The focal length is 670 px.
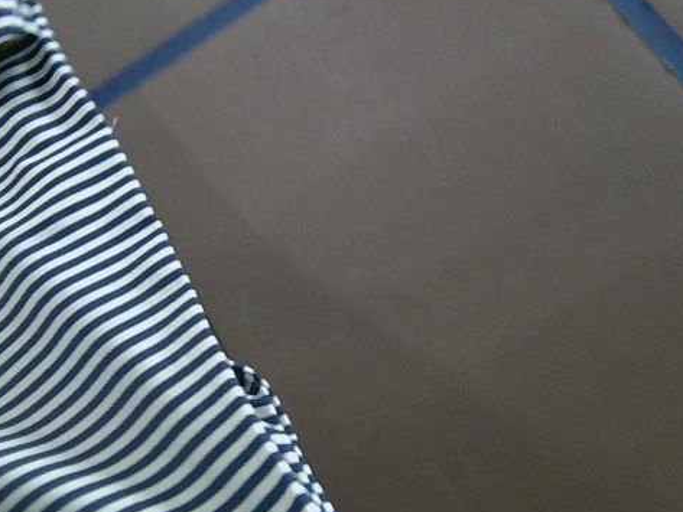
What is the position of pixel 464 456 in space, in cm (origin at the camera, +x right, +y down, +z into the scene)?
(3.8, 6.2, 20.7)

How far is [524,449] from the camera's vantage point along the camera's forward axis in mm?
206

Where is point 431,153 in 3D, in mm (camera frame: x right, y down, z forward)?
(30, -35, 231)

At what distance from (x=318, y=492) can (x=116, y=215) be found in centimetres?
11.6

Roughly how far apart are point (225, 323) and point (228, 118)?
2.97 inches

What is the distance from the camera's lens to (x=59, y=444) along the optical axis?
0.672 ft

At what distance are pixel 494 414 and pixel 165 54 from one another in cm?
17.6

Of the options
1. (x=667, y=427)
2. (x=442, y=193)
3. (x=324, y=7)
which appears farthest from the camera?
(x=324, y=7)

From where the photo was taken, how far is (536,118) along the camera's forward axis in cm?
23.0

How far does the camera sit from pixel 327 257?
22.7cm

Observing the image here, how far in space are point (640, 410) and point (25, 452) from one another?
19.0 centimetres

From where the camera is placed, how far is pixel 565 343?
0.21 m

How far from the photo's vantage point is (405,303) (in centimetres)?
22.0

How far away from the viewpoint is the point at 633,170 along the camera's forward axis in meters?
0.22

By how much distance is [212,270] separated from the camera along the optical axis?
230 mm

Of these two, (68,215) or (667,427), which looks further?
(68,215)

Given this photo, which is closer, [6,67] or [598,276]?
[598,276]

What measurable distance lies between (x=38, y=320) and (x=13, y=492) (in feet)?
0.18

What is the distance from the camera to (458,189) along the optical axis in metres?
0.23

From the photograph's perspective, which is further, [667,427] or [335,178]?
[335,178]

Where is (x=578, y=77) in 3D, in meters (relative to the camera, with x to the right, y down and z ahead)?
(0.080, -0.060, 0.232)

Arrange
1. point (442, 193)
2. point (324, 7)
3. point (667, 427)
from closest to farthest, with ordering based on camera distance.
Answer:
point (667, 427) → point (442, 193) → point (324, 7)

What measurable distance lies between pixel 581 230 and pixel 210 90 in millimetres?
139
